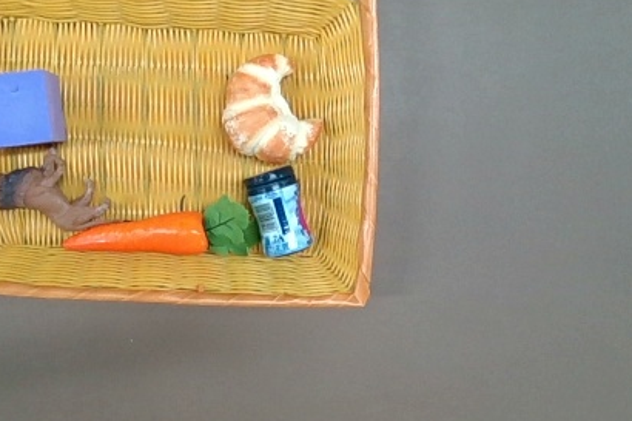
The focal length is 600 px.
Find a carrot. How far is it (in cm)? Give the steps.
Location: (168, 232)
Edge pixels: (76, 232), (205, 232)
Apparent size = 205 - 76 = 129 px
Actual size: about 12.6 cm
Distance = focal length * actual size / apparent size = 600 * 12.6 / 129 = 58.6 cm
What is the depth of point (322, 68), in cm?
55.8
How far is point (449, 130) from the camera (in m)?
0.577
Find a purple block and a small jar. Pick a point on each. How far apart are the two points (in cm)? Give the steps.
Purple block: pixel (22, 114), depth: about 51.4 cm
Small jar: pixel (272, 191), depth: about 54.4 cm
Difference across the image: about 22.7 cm
Depth difference = 54.4 - 51.4 = 3.0 cm
Straight-line distance = sqrt(difference across the image^2 + depth difference^2) = sqrt(22.7^2 + 3.0^2) = 22.9 cm
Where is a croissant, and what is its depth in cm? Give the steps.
Location: (261, 127)
Edge pixels: (241, 67), (290, 159)
Apparent size = sqrt((290 - 241)^2 + (159 - 67)^2) = 104 px
Actual size: about 9.4 cm
Distance = focal length * actual size / apparent size = 600 * 9.4 / 104 = 54.2 cm
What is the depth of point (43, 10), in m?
0.537
